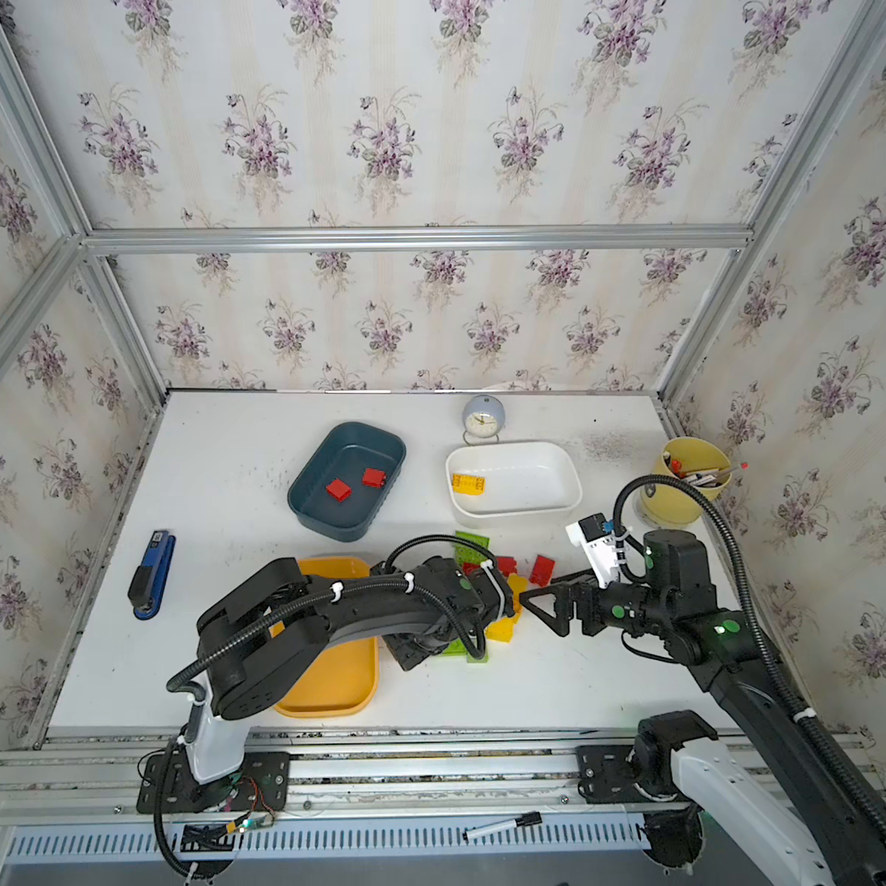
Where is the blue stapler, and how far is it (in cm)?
(146, 590), 88.5 cm
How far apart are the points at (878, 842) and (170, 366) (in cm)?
129.4
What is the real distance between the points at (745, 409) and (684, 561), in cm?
61.1
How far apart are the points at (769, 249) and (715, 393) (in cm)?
29.5
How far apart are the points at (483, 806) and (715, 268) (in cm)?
103.6
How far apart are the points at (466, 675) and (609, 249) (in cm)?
82.6
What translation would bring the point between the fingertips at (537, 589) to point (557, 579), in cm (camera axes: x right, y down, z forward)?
3.8, -0.7, 2.8
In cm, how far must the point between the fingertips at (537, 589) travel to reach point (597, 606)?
10.4
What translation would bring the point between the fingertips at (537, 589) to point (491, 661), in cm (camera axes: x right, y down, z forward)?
-5.1, 13.8, 8.7
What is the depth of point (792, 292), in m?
0.928
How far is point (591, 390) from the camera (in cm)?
128.7
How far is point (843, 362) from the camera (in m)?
0.833
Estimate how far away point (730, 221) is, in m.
0.983
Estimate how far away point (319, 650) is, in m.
0.459
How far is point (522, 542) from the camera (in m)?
0.980
